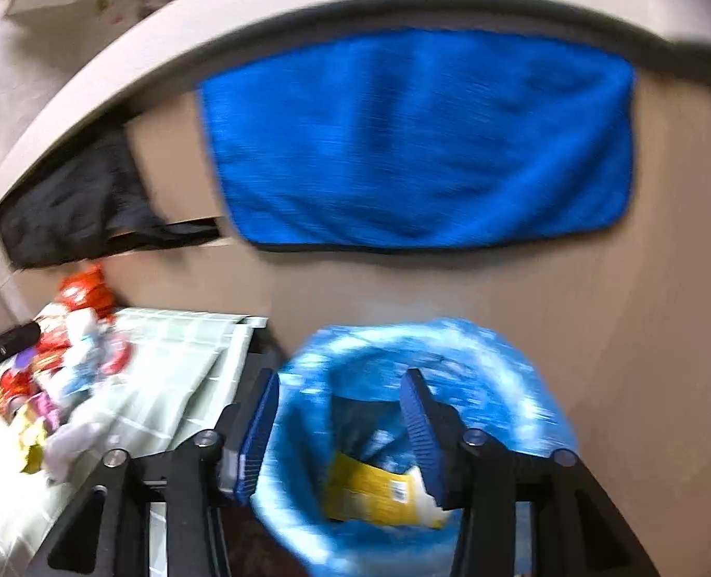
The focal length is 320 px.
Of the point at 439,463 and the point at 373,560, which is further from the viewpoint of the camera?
the point at 373,560

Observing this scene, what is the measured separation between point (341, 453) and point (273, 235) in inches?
8.85

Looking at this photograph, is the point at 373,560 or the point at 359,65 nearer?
the point at 373,560

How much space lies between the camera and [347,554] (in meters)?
0.14

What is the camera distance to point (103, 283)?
1.189ft

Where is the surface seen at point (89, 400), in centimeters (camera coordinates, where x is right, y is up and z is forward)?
(-30.6, -13.0, 25.9)

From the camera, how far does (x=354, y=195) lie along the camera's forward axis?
228mm

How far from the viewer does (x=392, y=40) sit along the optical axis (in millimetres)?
164

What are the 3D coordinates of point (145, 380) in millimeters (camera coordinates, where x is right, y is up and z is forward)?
(-221, -97, 276)

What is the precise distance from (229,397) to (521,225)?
29.2 centimetres

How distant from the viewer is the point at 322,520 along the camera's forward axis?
182 millimetres

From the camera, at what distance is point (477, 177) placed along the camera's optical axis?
0.686 feet

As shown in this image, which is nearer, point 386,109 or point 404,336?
point 386,109

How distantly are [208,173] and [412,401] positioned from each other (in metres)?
0.26

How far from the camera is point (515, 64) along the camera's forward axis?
154mm

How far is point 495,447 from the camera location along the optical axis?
0.227 ft

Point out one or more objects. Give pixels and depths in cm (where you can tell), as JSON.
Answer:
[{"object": "blue bin bag", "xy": [523, 400], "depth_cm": 21.1}, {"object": "yellow packet", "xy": [372, 488]}]

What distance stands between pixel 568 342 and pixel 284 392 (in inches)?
11.76
